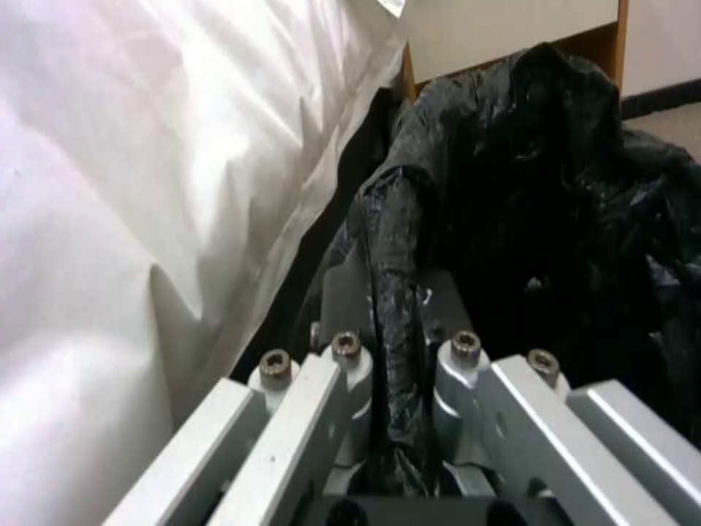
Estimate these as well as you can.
Operator: Camera-to-spot at pixel (651, 436) range, in millimetres? Use a full sentence.
Robot: The spot at pixel (651, 436) is at a depth of 71 millimetres.
Operator: What distance is the spot at pixel (414, 243) from the camera at, in millimetres? Use a full sentence.
Robot: Seen from the camera, the spot at pixel (414, 243) lies at a depth of 128 millimetres.
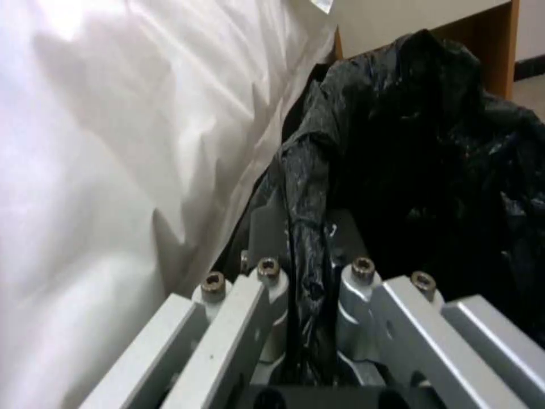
Operator: Camera-to-spot at pixel (87, 357) range, in millimetres? Use a full sentence.
Robot: The spot at pixel (87, 357) is at a depth of 124 millimetres.
Operator: What distance is the spot at pixel (196, 109) from the camera at, in millimetres? Use a full sentence.
Robot: Seen from the camera, the spot at pixel (196, 109) lies at a depth of 223 millimetres.
